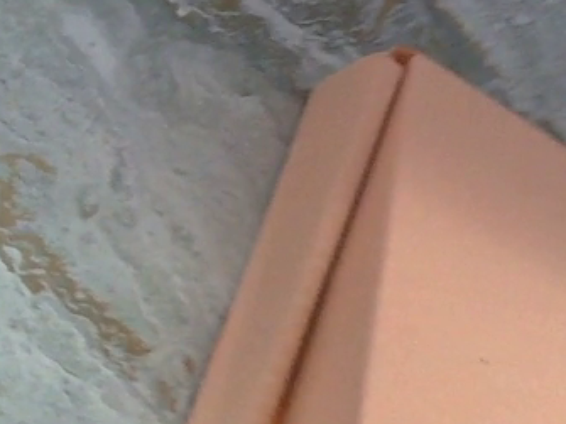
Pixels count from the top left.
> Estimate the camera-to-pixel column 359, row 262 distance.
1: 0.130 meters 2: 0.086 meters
1
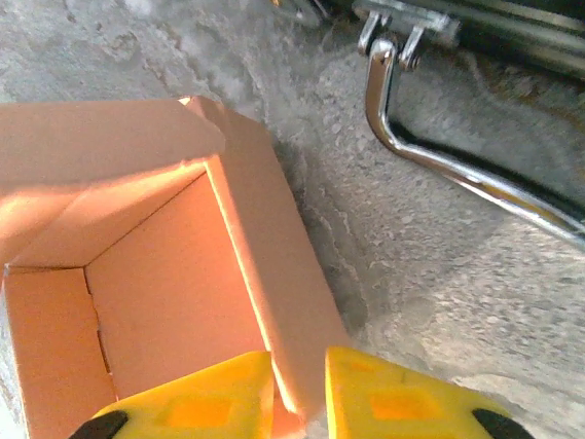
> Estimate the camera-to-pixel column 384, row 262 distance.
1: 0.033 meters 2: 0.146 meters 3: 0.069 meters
2
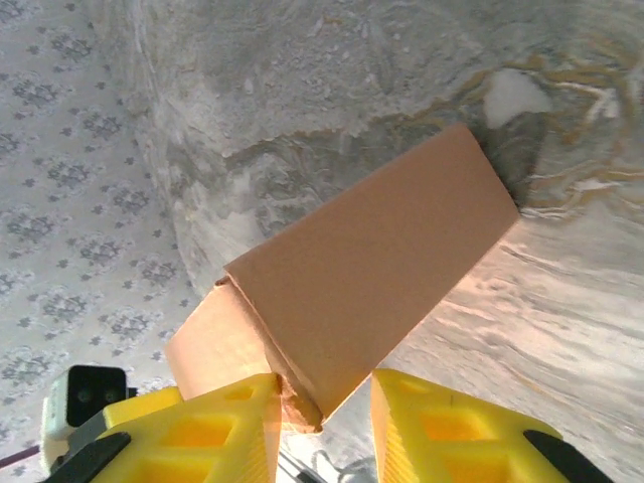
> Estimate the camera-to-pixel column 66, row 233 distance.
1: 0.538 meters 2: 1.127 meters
1
